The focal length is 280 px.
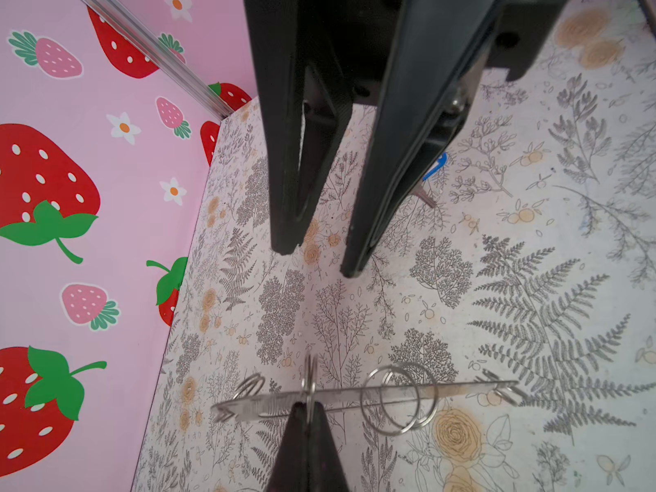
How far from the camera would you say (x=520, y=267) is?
0.847 feet

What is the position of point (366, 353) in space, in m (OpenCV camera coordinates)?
(0.042, 0.112, 0.304)

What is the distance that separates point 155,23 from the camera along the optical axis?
0.600 metres

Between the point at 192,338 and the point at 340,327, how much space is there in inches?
12.55

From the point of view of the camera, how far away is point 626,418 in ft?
0.641

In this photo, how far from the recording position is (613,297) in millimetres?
221

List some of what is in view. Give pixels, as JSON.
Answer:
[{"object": "keyring", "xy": [392, 399]}]

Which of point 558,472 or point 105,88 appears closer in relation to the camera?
point 558,472

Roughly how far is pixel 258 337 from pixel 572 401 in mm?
342

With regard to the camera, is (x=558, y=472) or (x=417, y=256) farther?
(x=417, y=256)

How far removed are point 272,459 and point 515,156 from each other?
414 mm

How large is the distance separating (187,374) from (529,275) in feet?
1.666

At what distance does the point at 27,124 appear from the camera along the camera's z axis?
1.446 feet

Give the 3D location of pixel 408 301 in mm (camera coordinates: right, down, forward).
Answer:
(85, 57, 300)

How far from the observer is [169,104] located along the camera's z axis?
663 mm

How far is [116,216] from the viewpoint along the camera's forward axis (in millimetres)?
527

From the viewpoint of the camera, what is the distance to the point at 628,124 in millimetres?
255

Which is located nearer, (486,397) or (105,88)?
(486,397)
